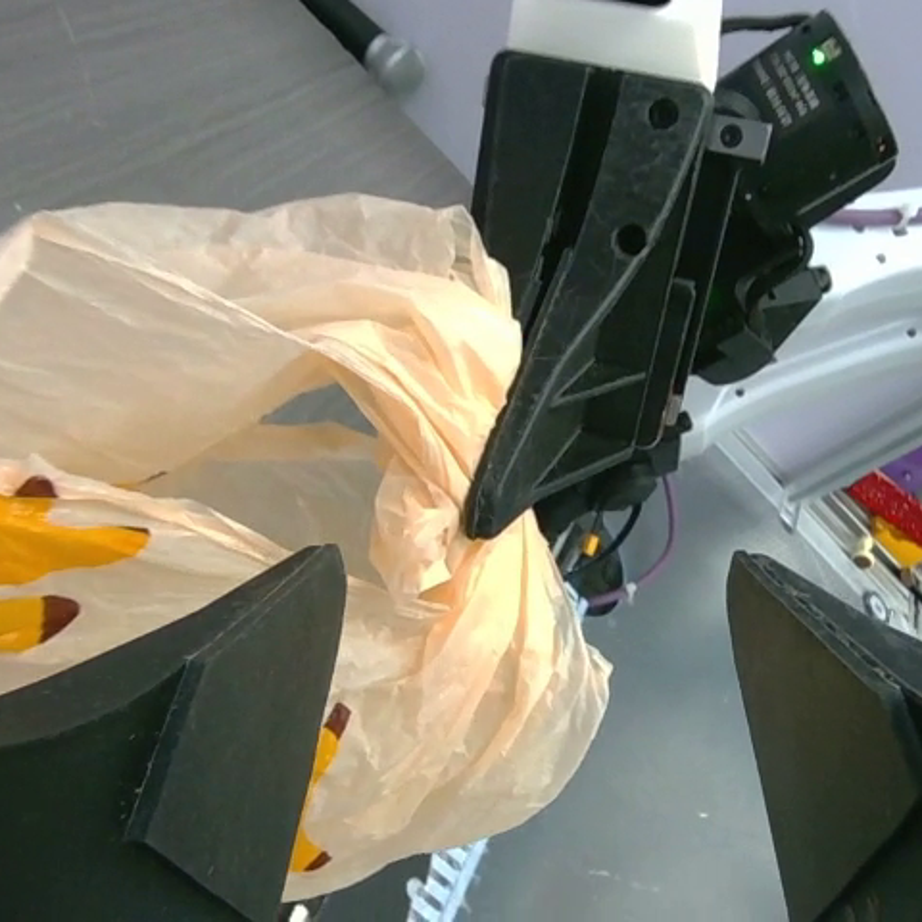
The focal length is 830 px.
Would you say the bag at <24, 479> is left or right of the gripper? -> left
